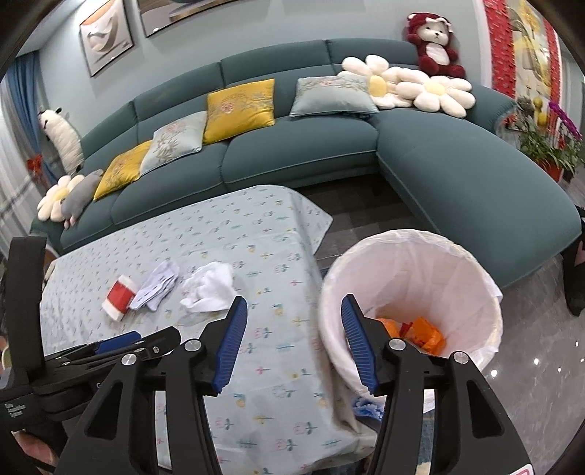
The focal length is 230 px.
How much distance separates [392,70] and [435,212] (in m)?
1.165

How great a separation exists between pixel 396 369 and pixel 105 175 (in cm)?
165.1

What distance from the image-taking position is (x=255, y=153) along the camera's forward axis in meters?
0.892

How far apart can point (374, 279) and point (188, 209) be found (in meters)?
0.480

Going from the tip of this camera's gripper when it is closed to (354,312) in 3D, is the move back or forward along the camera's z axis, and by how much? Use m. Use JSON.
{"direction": "back", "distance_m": 0.024}

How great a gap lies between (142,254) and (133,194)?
28.14 inches

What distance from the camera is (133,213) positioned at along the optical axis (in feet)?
3.029

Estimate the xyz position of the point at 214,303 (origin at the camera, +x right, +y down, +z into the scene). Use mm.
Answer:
(-117, 85, 313)

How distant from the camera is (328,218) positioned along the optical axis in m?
0.633

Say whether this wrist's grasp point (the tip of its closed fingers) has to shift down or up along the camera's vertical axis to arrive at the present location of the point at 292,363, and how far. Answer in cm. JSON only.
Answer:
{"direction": "down", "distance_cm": 10.4}

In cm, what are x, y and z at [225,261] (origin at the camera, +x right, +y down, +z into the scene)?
(-12.1, 2.8, 38.9)

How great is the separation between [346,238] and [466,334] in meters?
0.742

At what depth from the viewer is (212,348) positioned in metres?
0.081

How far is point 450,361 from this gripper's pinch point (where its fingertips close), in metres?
0.089

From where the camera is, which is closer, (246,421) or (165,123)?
(246,421)

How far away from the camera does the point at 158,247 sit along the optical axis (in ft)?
1.535

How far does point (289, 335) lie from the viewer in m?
0.274

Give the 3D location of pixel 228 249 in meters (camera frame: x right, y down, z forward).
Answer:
(-0.121, 0.006, 0.410)

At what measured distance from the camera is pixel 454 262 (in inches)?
11.40

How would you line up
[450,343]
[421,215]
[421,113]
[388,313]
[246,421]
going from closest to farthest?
[246,421] → [450,343] → [388,313] → [421,215] → [421,113]

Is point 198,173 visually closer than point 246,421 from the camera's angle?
No

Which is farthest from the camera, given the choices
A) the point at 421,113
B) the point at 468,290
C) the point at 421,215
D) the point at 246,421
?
the point at 421,113

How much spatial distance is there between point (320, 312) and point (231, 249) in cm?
22.3

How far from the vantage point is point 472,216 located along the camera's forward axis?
0.421 m

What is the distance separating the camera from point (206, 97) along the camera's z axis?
1161mm

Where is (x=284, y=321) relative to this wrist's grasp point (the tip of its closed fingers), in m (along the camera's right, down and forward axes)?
(-0.014, 0.064, 0.159)

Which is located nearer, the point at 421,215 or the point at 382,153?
the point at 421,215
